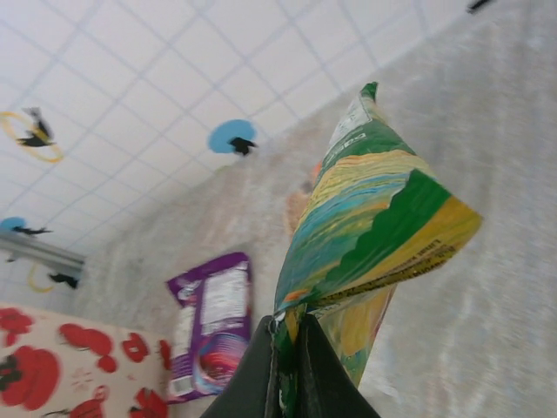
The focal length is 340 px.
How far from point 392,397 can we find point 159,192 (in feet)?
1.794

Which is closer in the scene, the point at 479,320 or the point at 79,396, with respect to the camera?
the point at 479,320

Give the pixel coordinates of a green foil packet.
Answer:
(374,218)

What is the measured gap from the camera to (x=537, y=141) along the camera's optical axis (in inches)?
11.32

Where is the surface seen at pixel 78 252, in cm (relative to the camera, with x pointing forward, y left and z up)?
(83.7, 50.3, -10.8)

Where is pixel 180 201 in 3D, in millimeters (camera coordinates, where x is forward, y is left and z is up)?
(638, 190, 15)

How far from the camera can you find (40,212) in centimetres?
69.4

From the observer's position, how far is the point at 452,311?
0.896ft

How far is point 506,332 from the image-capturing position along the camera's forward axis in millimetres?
245

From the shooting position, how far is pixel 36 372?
0.297m

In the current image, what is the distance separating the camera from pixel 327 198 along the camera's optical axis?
0.097m

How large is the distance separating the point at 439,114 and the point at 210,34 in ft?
0.952

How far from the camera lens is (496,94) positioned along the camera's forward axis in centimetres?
33.0

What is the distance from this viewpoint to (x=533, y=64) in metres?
0.320

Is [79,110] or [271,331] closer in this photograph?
[271,331]

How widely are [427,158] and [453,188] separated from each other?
4.6cm

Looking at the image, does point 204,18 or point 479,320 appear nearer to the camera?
point 479,320

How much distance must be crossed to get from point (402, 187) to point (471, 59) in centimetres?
37.1
